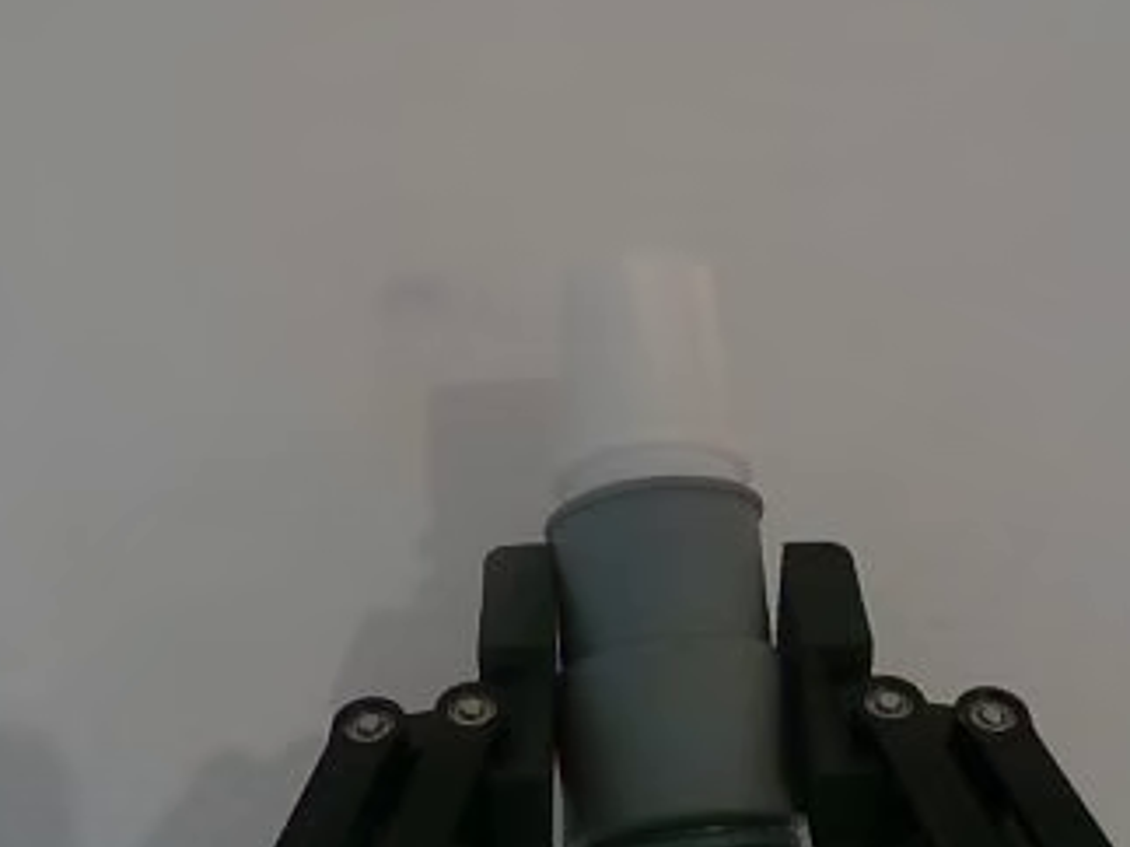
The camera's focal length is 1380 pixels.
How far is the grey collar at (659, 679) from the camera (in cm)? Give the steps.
Real size ≈ 2.4 cm
Opposite edges: (565, 689), (774, 668)
Size in pixels = sqrt((774 - 565)^2 + (689 - 668)^2) = 210 px
Distance = focal length * real size / size in pixels = 1380 * 2.4 / 210 = 15.8 cm
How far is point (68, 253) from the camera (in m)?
0.232
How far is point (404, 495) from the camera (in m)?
0.214
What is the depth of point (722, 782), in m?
0.152
